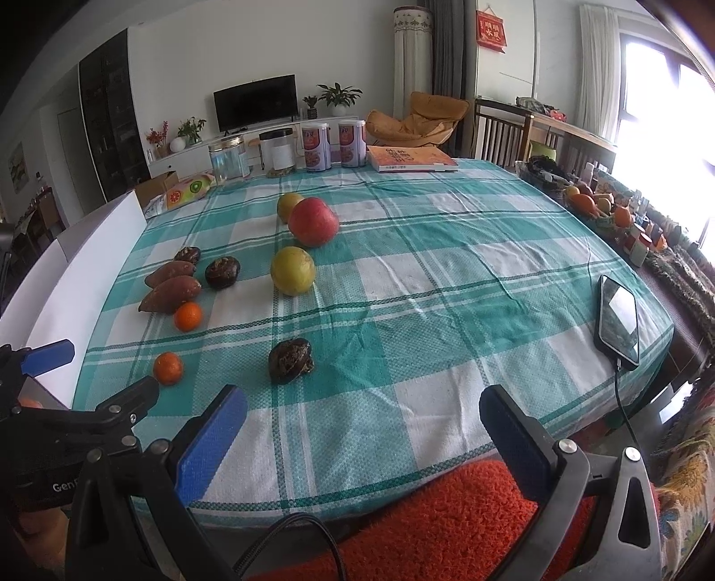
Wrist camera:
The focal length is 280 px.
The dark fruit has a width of 3.7 cm.
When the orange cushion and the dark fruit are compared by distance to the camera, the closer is the orange cushion.
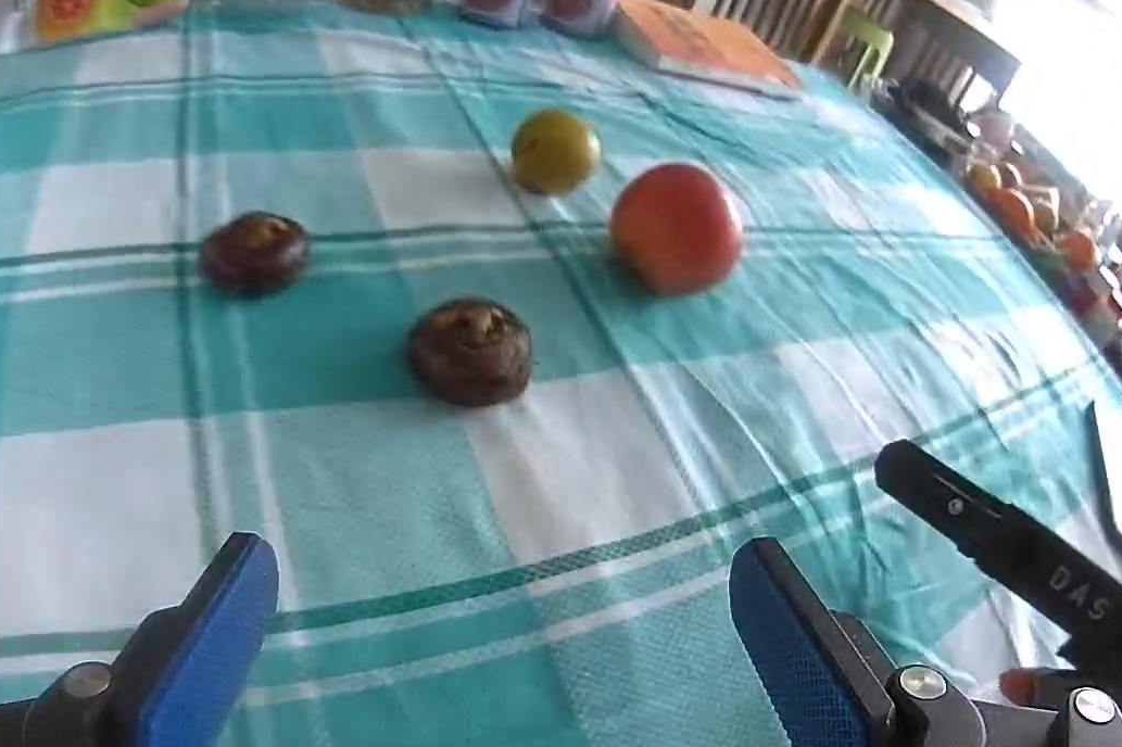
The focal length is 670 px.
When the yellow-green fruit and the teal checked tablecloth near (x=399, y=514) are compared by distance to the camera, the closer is the teal checked tablecloth.
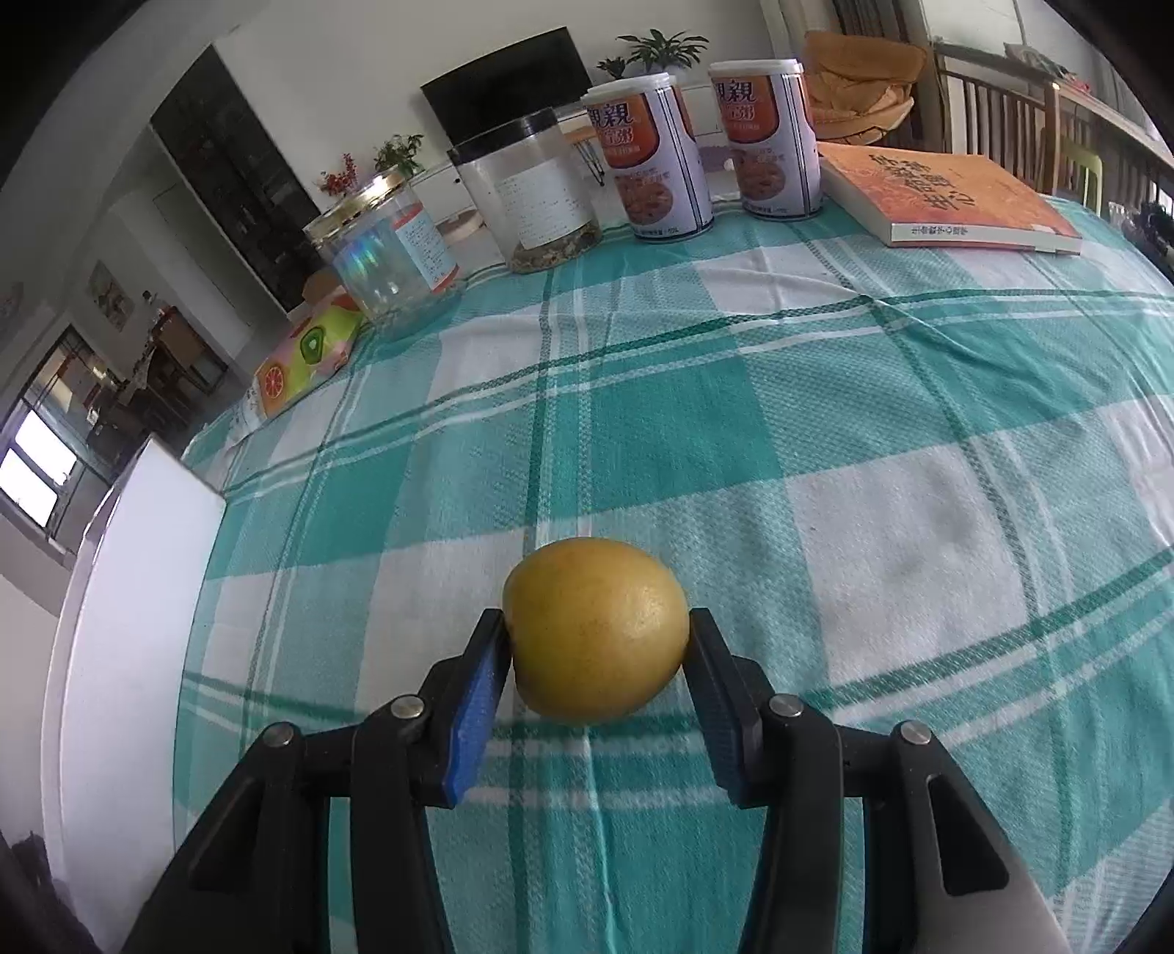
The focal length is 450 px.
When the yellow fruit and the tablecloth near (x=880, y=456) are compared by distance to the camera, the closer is the yellow fruit.
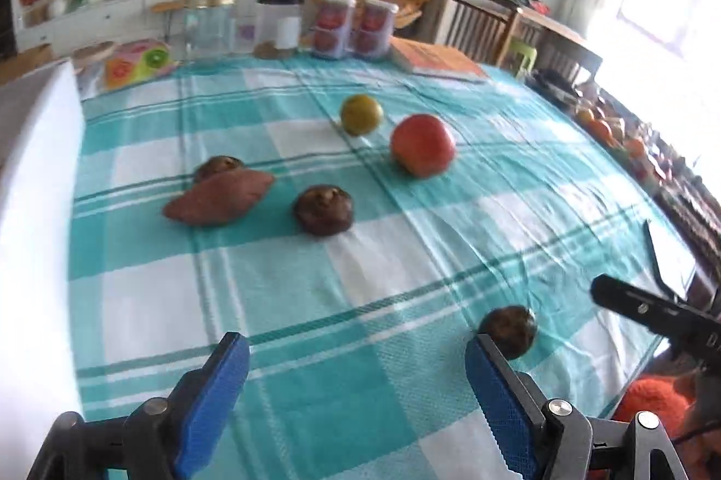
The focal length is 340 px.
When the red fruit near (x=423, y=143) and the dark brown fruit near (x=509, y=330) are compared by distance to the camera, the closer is the dark brown fruit.
